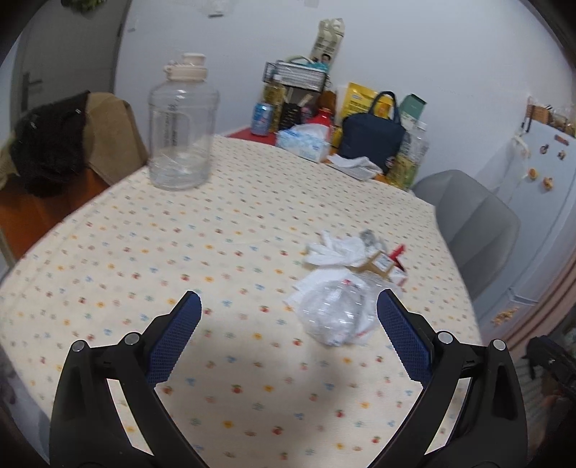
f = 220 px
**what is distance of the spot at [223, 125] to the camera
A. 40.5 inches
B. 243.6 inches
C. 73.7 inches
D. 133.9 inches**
A

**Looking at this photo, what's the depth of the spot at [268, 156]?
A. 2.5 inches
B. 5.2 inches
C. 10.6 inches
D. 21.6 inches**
D

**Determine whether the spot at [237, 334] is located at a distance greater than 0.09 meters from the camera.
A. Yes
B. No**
A

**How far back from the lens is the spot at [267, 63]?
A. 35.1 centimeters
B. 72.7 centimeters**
B

